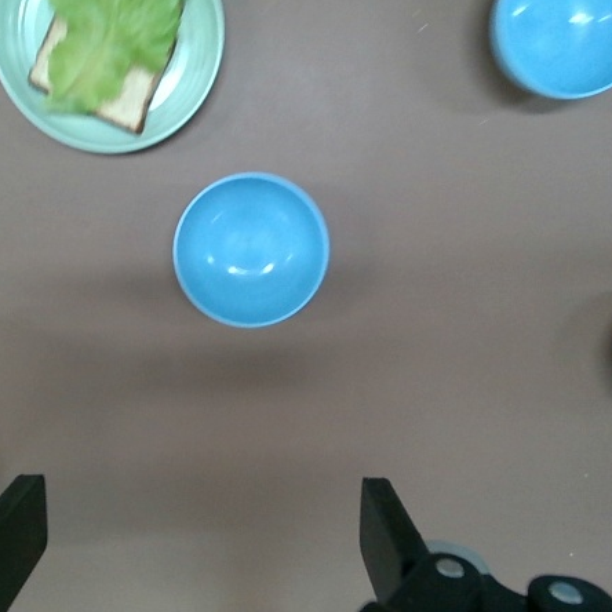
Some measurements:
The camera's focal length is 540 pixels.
Prompt: 7.2 inches of clearance, enough for the blue bowl at column 252, row 247?
1: No
2: Yes
Response: 2

